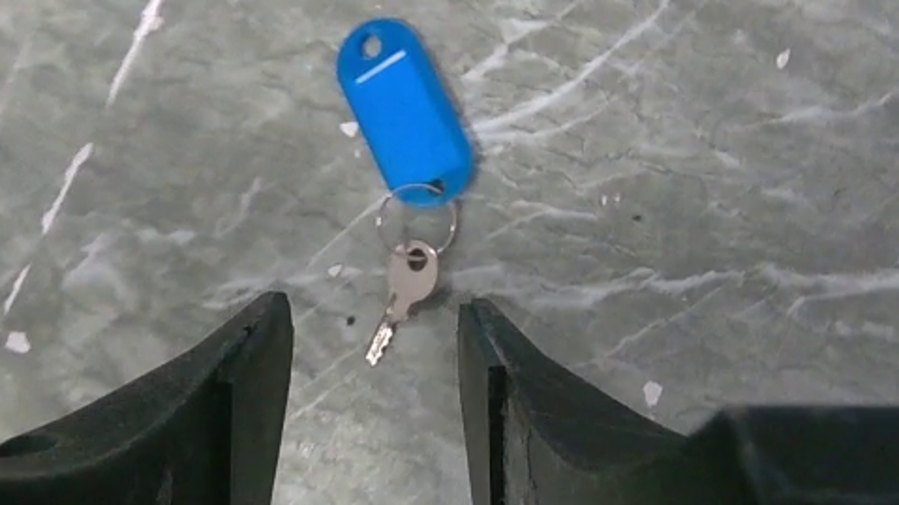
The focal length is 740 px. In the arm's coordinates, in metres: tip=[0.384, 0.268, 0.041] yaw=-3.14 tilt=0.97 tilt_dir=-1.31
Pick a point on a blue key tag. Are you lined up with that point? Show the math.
Blue key tag: at (408, 117)
Going straight down, the gripper lands at: (429, 296)
Offset right in the picture ≈ -0.004 m
Offset up in the picture ≈ 0.042 m
Picture right, in the arm's axes = (cos(yaw), sin(yaw)) = (cos(-3.14), sin(-3.14)) = (-1.000, -0.002)
Picture up, in the arm's axes = (-sin(yaw), cos(yaw)) = (0.002, -1.000)
Move = offset right * picture right + offset up * picture up = -0.004 * (-1.000, -0.002) + 0.042 * (0.002, -1.000) = (0.004, -0.042) m
New position = tip + move = (0.384, 0.268) + (0.004, -0.042) = (0.388, 0.226) m
Distance to move = sqrt(0.004^2 + (-0.042)^2) = 0.042 m
Lined up (within 0.02 m)? 0.042 >= 0.02, so no
